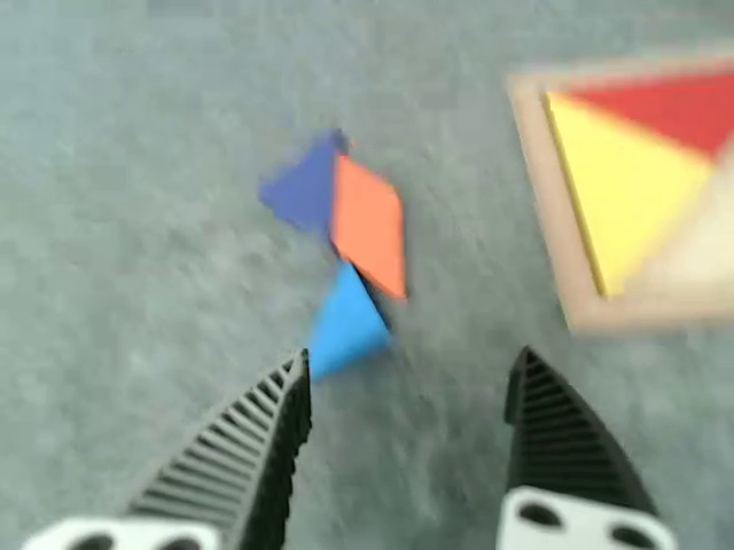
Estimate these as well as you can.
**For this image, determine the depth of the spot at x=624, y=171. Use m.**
0.193 m

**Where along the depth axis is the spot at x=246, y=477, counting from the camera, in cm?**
8.6 cm

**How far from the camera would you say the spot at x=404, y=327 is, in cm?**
18.1 cm

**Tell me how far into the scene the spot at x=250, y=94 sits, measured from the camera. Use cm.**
25.0 cm

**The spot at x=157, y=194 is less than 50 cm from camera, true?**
yes

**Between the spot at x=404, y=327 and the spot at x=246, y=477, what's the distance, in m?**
0.102 m

